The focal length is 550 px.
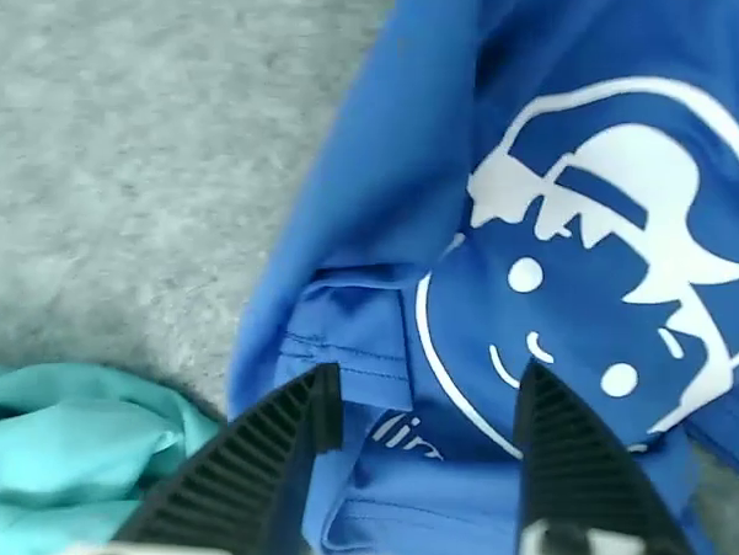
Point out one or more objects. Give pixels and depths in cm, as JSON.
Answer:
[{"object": "teal shirt", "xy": [81, 433], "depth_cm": 18.1}, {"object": "blue T-shirt", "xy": [572, 235], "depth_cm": 18.0}]

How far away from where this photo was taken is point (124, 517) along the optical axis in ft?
0.608

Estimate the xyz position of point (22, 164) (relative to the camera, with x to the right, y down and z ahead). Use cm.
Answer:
(-13.2, -4.3, 21.4)

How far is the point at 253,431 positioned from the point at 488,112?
5.11 inches

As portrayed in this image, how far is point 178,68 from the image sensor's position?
20.2 centimetres

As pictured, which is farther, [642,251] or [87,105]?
[87,105]

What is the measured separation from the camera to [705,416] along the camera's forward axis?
187mm

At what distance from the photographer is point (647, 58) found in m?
0.172

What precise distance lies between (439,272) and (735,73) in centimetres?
10.7

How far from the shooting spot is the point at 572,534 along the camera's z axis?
75 mm

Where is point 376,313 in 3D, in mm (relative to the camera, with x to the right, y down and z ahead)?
(3, 12, 191)

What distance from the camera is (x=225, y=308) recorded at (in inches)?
8.24

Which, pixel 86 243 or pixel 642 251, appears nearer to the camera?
pixel 642 251

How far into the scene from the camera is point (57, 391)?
0.190m

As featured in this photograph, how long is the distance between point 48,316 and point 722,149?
24.6cm

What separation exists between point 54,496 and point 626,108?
0.221m

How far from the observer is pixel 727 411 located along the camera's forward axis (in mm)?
186
